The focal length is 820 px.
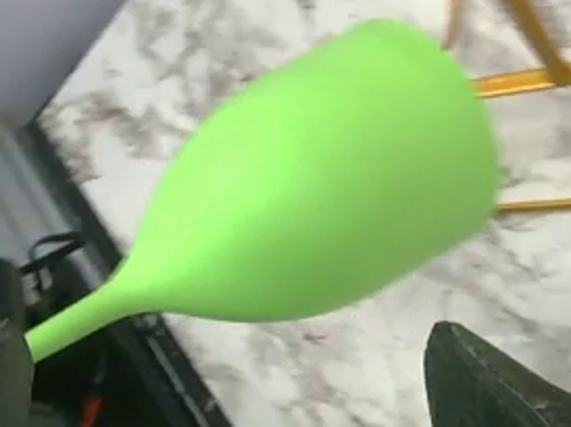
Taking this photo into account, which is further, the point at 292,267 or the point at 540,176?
the point at 540,176

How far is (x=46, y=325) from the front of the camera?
0.728 ft

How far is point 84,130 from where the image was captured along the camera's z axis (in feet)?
2.250

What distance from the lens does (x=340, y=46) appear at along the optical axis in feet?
0.850

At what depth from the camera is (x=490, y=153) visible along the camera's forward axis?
25.4 centimetres

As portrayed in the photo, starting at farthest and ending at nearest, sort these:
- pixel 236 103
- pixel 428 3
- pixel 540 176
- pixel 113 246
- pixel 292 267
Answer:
1. pixel 113 246
2. pixel 428 3
3. pixel 540 176
4. pixel 236 103
5. pixel 292 267

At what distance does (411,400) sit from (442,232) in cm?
21.3

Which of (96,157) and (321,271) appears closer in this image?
(321,271)

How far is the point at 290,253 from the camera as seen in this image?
22.7 cm

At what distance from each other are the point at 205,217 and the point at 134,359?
14.18 inches

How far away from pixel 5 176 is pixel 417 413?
46.2 centimetres

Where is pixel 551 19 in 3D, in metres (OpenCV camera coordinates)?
(0.149, -0.109, 0.468)

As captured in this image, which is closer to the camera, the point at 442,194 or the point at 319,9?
the point at 442,194

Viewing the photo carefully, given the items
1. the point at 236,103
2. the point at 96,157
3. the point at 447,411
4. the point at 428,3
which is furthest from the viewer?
the point at 96,157

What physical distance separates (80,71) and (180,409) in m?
0.332

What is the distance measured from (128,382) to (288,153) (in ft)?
1.227

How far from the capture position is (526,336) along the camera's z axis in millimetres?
420

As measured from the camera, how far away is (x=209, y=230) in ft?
0.743

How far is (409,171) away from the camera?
0.780ft

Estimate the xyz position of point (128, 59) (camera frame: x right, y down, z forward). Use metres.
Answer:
(-0.132, -0.128, 0.681)

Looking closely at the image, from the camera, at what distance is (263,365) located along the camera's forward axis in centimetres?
50.7

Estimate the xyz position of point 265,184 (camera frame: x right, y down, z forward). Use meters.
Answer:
(-0.006, -0.008, 0.225)

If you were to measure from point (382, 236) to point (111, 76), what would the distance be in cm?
49.8
